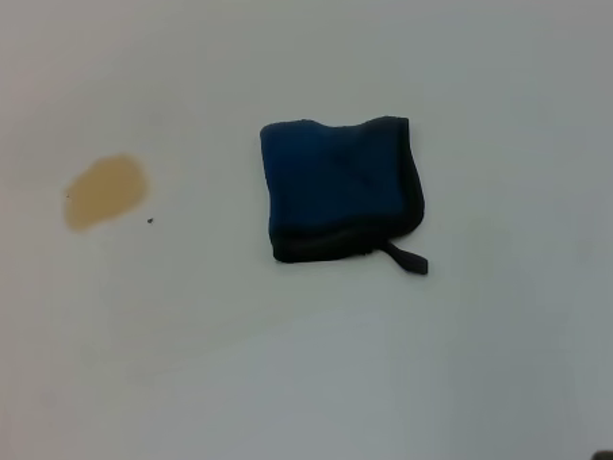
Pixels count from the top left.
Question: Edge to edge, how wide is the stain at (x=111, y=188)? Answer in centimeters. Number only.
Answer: 5.9

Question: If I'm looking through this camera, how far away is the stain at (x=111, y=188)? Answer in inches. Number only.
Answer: 23.8

